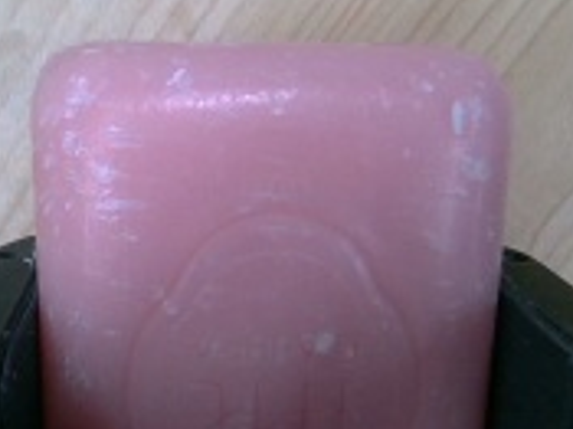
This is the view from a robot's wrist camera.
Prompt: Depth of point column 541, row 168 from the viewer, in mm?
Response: around 125 mm

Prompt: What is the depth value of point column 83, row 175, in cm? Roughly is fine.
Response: around 7 cm

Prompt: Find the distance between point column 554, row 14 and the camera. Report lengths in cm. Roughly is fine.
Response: around 12 cm

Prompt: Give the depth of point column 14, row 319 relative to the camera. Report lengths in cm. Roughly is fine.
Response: around 7 cm

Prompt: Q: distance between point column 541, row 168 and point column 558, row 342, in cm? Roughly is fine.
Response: around 6 cm

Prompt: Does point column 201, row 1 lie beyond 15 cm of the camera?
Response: no

